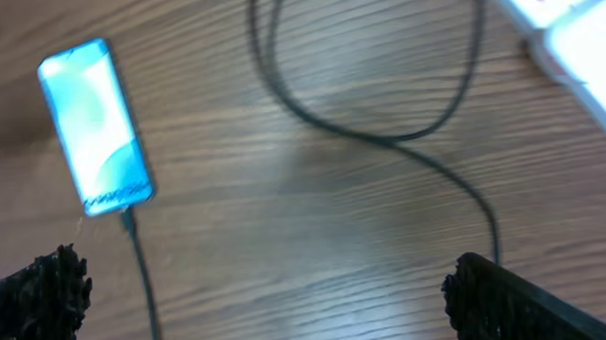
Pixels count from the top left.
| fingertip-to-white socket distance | 11.2 inches |
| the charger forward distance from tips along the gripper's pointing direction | 8.8 inches |
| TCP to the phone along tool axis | 9.9 inches |
